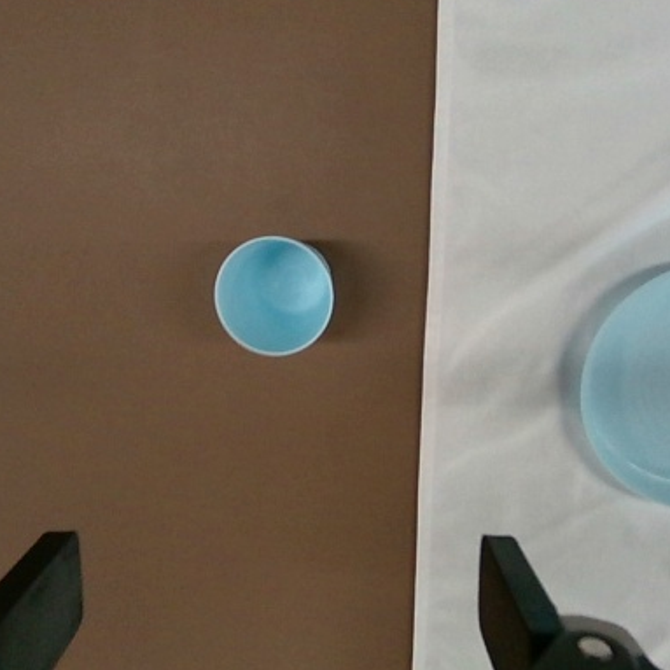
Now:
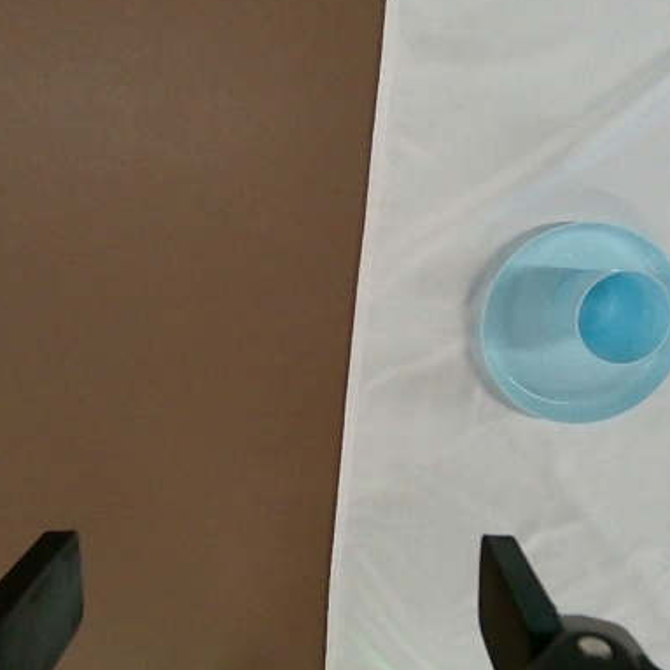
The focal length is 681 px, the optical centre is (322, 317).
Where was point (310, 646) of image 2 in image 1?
out of view
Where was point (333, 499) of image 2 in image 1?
[409, 602]
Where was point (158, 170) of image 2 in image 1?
[182, 232]
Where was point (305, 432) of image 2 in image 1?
[371, 526]
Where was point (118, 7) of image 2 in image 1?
[125, 50]
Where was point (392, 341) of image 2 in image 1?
[470, 417]
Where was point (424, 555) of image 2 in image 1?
hidden
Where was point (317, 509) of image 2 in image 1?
[391, 615]
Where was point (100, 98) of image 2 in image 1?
[112, 155]
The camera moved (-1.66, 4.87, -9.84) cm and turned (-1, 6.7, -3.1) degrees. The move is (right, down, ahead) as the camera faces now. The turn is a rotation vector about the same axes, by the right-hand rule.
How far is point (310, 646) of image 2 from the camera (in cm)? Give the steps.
In image 1: out of view, so can't triangulate
Depth: about 69.0 cm
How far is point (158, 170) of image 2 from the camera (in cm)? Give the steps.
In image 1: (182, 232)
Lens distortion: small
With the camera's turn undone = (182, 232) rotated by (1, -6.7, 3.1) degrees = (102, 207)
Parallax in x = 102 - 158 = -56 px
Pixels from centre = 102 - 322 = -220 px
Depth = (focal length * move right - pixels from centre * move ahead) / parallax = (681 * (-1.66) - (-220) * (-9.84)) / (-56) = (-1130.46 - 2164.8) / (-56) = -3295.26 / (-56) = 58.8 cm
